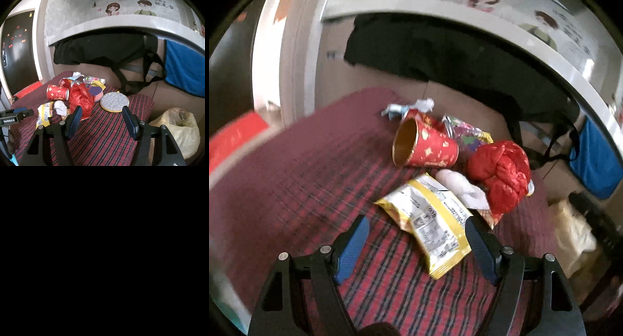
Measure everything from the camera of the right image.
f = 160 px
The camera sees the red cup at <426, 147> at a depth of 199 mm.
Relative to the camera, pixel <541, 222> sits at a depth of 240 mm.
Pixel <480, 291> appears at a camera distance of 131 mm.
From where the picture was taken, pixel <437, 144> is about 210 mm away.
